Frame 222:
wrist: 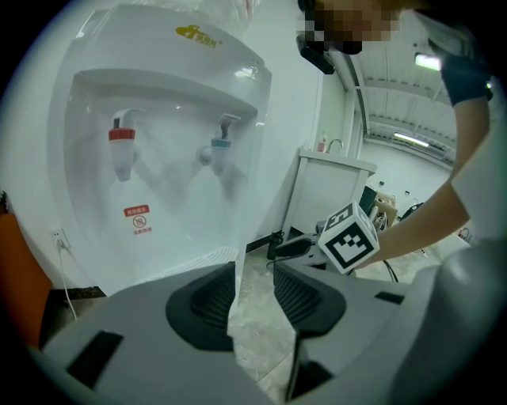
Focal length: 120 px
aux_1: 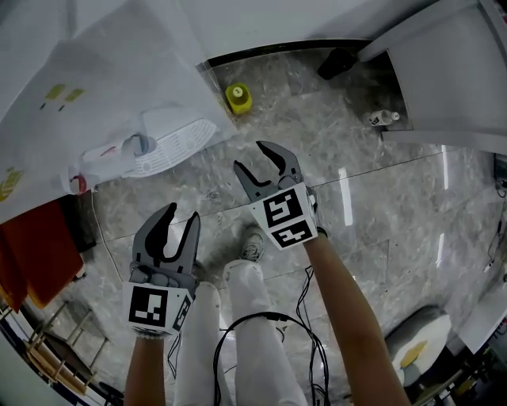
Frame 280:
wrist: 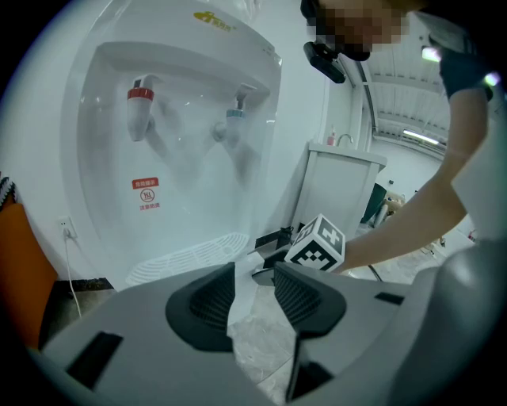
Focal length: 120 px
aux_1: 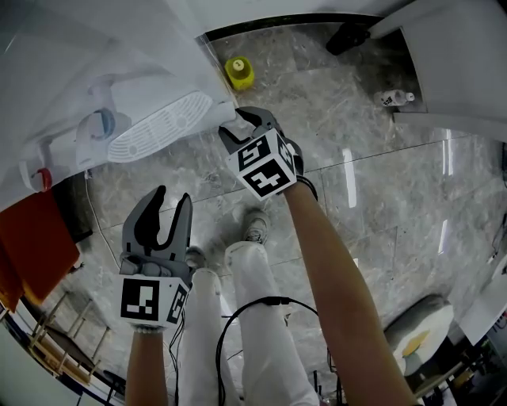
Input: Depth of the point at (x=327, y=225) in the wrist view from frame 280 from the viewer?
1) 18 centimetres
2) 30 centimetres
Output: 1) 18 centimetres
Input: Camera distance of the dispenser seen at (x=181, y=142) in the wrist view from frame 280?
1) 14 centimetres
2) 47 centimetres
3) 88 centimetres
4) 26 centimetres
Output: 1) 14 centimetres
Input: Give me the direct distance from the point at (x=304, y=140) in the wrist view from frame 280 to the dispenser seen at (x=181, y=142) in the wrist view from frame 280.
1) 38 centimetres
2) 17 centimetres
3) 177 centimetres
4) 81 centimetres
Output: 4) 81 centimetres
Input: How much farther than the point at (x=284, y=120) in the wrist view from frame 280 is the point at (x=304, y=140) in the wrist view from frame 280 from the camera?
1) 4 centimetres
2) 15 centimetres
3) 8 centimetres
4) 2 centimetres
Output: 2) 15 centimetres
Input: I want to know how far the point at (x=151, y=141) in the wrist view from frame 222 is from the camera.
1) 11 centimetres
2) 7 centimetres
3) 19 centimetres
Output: 1) 11 centimetres
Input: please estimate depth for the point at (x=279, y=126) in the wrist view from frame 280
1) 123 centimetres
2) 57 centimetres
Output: 2) 57 centimetres
